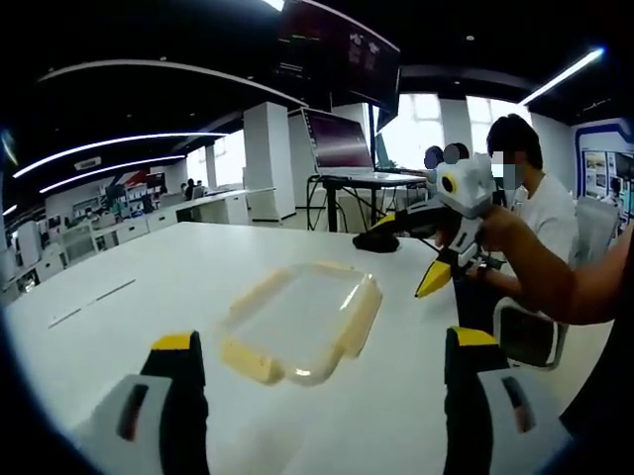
> From this vantage point, how far off is the point at [195, 269] (centimeters)? Digits only.
37.8
> how far away is the point at [285, 101] from the camera in this shot
Answer in centimeters. Digits only.
381.2
> If you measured straight from the point at [454, 121] to the point at [308, 154] with a ruler, what would you get (centimeters)? Digits only.
338.9
